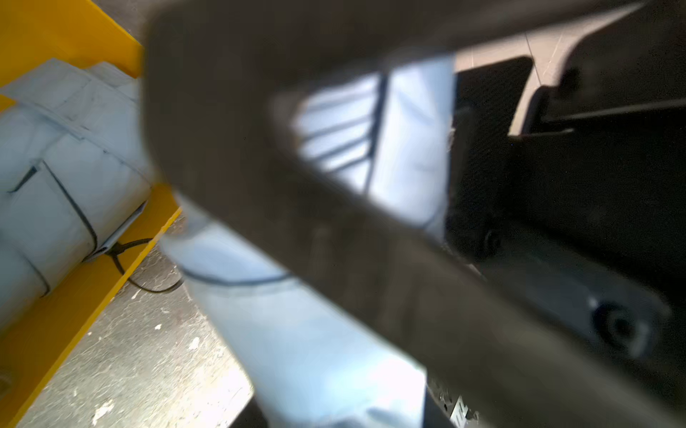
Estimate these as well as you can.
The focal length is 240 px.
Operator: Next: depth of the spot at [231, 358] minus depth of the spot at [131, 271]. No need to be exact. Answer in a sentence.
Robot: The depth gap between the spot at [131, 271] and the farther spot at [231, 358] is 67mm.
Operator: Which of the spot at [120, 367] and the spot at [199, 376] is the camera farther from? Answer in a sentence.
Robot: Of the spot at [120, 367] and the spot at [199, 376], the more remote from the camera is the spot at [199, 376].
Operator: I need the actual distance from the spot at [110, 227] to the spot at [203, 380], not the on-screen one. No need to be exact. Answer in a sentence.
Robot: Taking depth into account, the spot at [110, 227] and the spot at [203, 380] are 122mm apart.
Operator: What's the camera-distance offset of the spot at [203, 380] beyond the spot at [92, 307]? No need to be exact. Answer in a sentence.
Robot: The spot at [203, 380] is more remote from the camera than the spot at [92, 307] by 71mm.
Operator: Please compute the straight-line distance between the spot at [92, 307] and the spot at [199, 376]. No need to be exact. Answer in a sentence.
Robot: Between the spot at [92, 307] and the spot at [199, 376], the distance is 103mm.
Operator: From the camera, how far is the spot at [110, 227]? No need to be exact. Answer in a sentence.
Robot: In camera coordinates, the spot at [110, 227] has a depth of 131mm.
